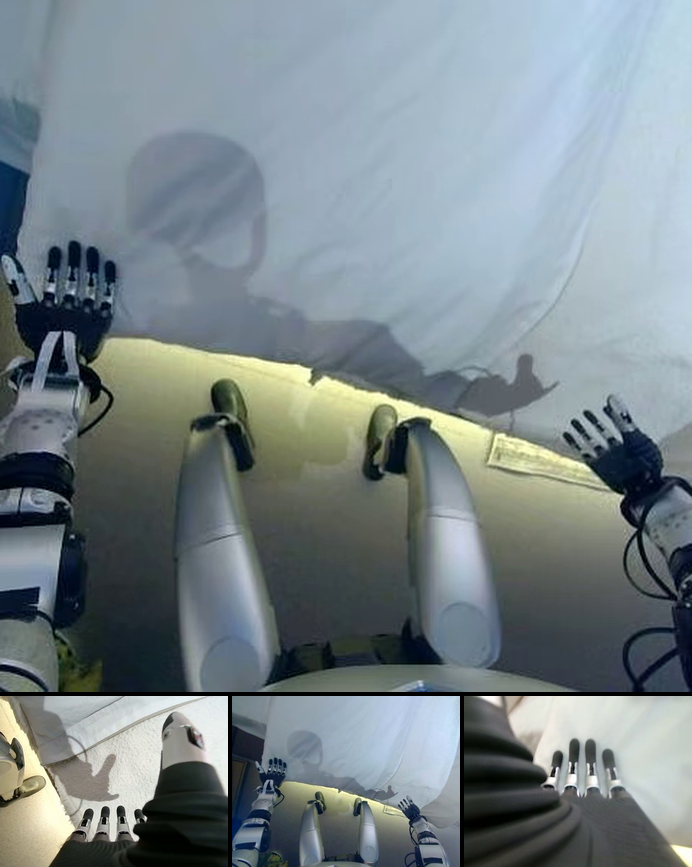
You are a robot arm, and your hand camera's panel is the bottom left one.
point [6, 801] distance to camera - 38.7 cm
